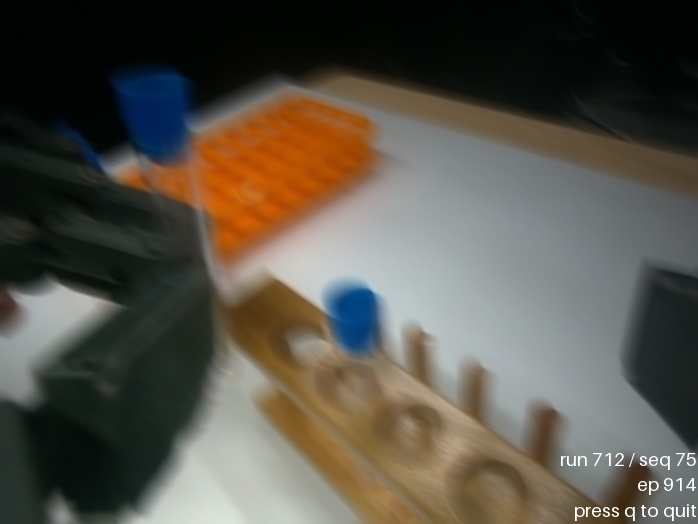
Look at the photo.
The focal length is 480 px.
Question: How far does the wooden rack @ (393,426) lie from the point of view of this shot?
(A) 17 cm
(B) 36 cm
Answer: (A) 17 cm

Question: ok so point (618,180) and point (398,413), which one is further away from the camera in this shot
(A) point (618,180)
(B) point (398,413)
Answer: (A) point (618,180)

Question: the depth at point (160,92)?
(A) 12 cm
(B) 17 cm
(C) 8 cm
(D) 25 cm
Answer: (A) 12 cm

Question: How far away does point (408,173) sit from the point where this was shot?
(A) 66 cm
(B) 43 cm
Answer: (B) 43 cm

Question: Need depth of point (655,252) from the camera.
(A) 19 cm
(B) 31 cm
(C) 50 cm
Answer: (B) 31 cm

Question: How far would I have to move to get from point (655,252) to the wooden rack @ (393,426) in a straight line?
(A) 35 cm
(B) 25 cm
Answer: (B) 25 cm

